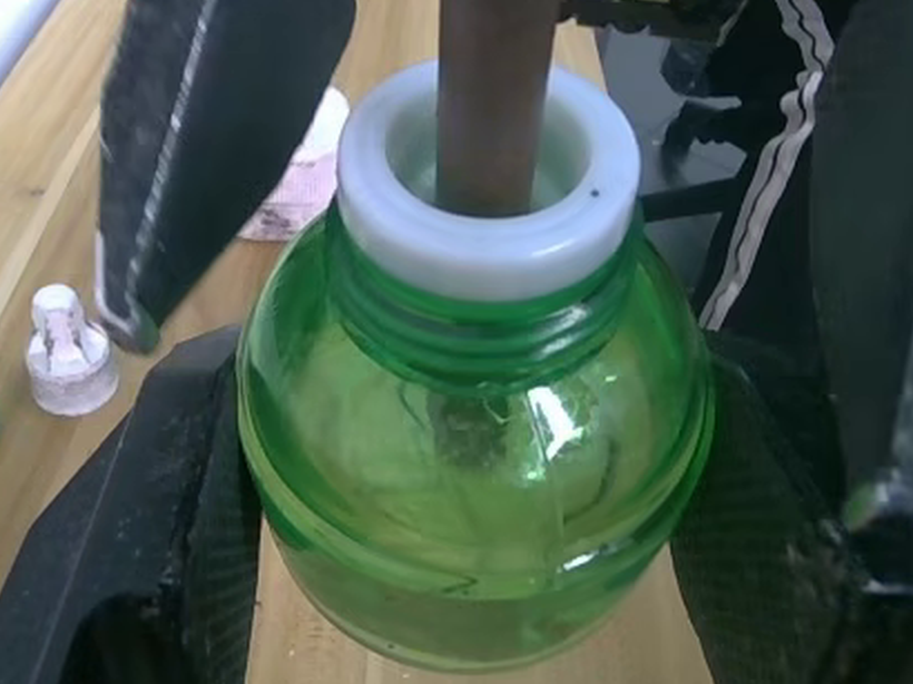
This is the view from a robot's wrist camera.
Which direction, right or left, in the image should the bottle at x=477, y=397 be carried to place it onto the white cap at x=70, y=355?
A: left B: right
A
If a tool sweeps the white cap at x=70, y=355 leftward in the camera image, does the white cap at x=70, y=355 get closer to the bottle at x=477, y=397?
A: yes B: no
B
